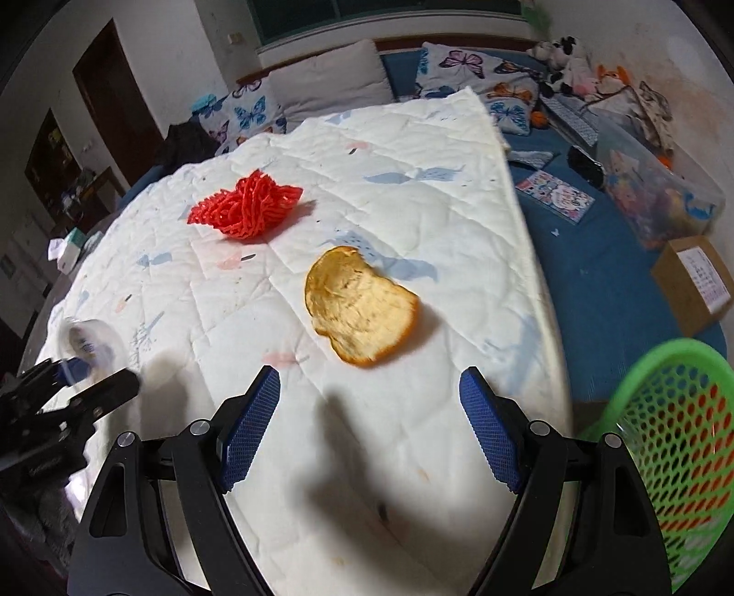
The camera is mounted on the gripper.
| more distant of the bed quilt near [413, 151] / the orange peel near [360, 307] | The bed quilt |
| depth separation the spot at [417, 500] to the spot at [596, 357] | 278 mm |
| nearer the camera, the spot at [575, 102] or the spot at [362, 405] | The spot at [362, 405] |
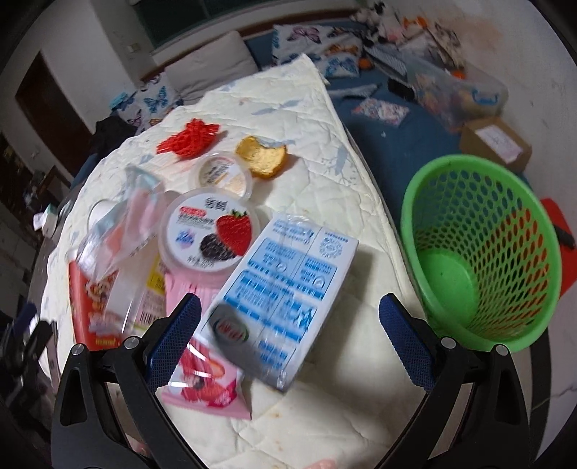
| more distant of the pink snack wrapper near [205, 389] / the green perforated plastic basket near [480, 248] | The green perforated plastic basket |
| depth separation the spot at [281, 419] to the spot at [438, 134] | 513 mm |
| nearer the camera, the blue-and-white milk carton near [284, 300] or the spot at [436, 172] | The blue-and-white milk carton near [284, 300] |
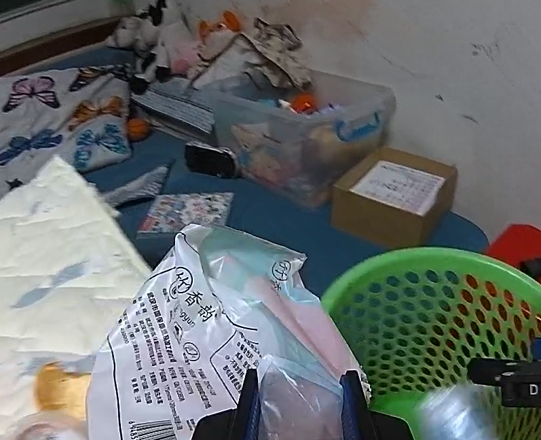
| more distant of the crumpled plastic bag near [191, 353] / the orange wrapper near [58, 383] | The orange wrapper |
| depth separation the spot at [329, 430] to the spot at [394, 238] | 731 mm |
| nearer the camera, the spot at [244, 170] or the spot at [426, 347] | The spot at [426, 347] |
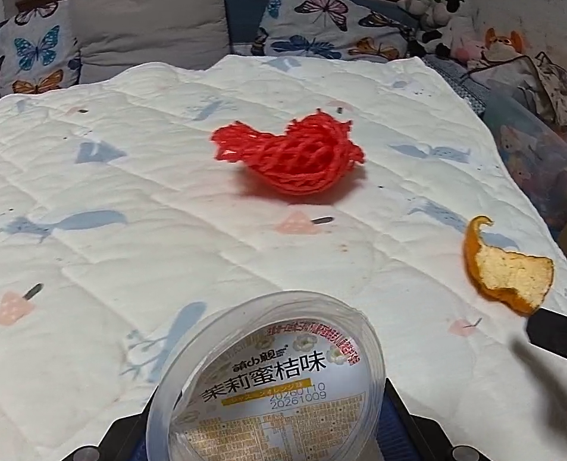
| more distant of the spot at [315, 22] / the spot at [427, 166] | The spot at [315, 22] |
| depth separation the spot at [539, 237] to the spot at [13, 71] | 820 mm |
| nearer the camera, the spot at [481, 383] or the spot at [504, 76] | The spot at [481, 383] |
